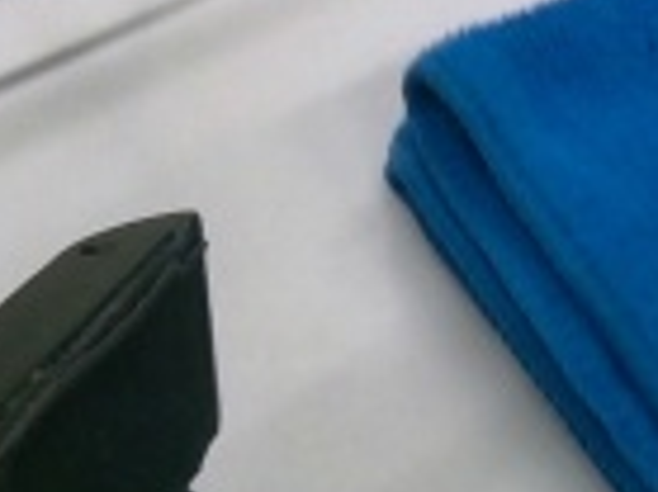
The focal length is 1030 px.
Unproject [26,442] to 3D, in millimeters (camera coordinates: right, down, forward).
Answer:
(-19, 12, 70)

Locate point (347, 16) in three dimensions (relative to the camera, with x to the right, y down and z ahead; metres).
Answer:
(0.004, -0.046, 0.207)

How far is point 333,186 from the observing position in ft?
0.61

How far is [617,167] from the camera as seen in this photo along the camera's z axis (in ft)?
0.56

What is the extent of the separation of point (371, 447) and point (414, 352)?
0.02 metres

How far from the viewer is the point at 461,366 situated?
0.17 meters

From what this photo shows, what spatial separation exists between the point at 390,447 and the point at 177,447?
0.07 m

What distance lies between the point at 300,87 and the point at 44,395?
0.13 meters

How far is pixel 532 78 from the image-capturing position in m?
0.18

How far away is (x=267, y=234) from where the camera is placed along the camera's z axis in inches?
7.22

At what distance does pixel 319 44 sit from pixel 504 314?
70 mm

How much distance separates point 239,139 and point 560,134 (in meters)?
0.06

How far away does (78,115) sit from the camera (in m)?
0.20

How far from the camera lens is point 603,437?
0.504 ft

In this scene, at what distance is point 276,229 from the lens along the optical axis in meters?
0.18

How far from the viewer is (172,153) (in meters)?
0.19

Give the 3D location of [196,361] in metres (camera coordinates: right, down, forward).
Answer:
(-0.012, 0.010, 0.098)
